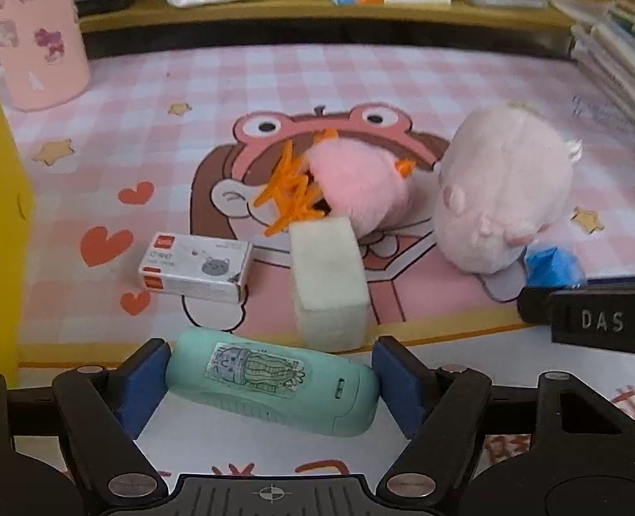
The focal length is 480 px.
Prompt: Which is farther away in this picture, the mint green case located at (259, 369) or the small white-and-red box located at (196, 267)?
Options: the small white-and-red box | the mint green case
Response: the small white-and-red box

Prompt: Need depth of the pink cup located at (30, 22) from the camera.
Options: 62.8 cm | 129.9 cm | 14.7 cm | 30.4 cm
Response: 30.4 cm

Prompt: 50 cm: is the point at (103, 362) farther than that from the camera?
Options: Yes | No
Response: No

